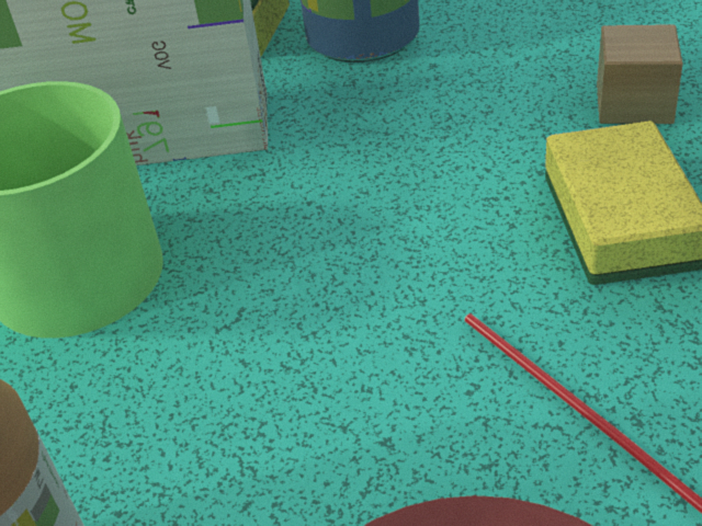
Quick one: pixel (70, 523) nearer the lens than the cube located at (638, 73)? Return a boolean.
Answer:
true
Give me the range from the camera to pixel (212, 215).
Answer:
around 52.4 centimeters
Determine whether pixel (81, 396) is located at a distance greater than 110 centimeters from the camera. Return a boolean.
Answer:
false
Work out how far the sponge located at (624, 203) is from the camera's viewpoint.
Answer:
around 45.7 centimeters
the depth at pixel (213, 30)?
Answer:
around 50.9 centimeters
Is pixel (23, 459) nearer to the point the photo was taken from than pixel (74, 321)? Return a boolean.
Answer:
true
